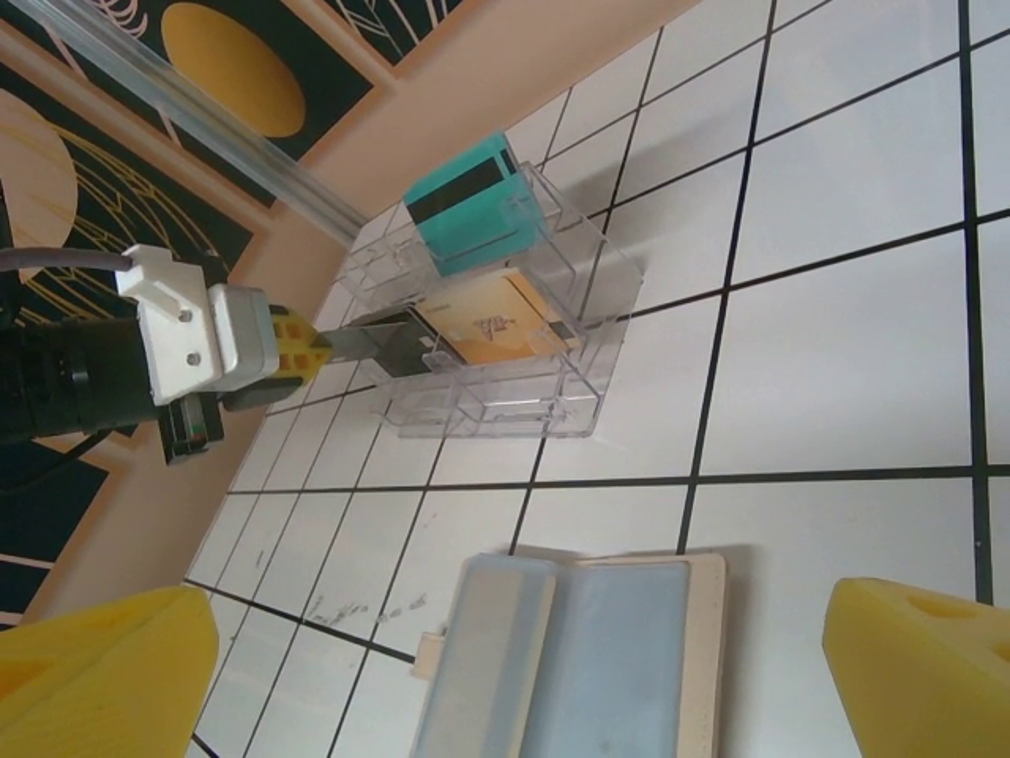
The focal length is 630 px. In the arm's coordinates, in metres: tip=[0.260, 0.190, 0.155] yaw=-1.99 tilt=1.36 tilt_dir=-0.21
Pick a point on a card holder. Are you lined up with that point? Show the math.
Card holder: pixel (568, 656)
Going straight down, the gripper lands: below the picture
Gap right in the picture: about -0.097 m
Gap up in the picture: about 0.063 m
Picture right, in the arm's axes = (cos(yaw), sin(yaw)) = (cos(-1.99), sin(-1.99)) = (-0.407, -0.913)
Picture up, in the arm's axes = (-sin(yaw), cos(yaw)) = (0.913, -0.407)
Move = gap right * picture right + gap up * picture up = -0.097 * (-0.407, -0.913) + 0.063 * (0.913, -0.407) = (0.097, 0.063) m
Goal = tip + move = (0.260, 0.190) + (0.097, 0.063) = (0.357, 0.253) m
Distance to move = sqrt(0.097^2 + 0.063^2) = 0.116 m
Lined up (within 0.02 m)? 0.116 >= 0.02, so no
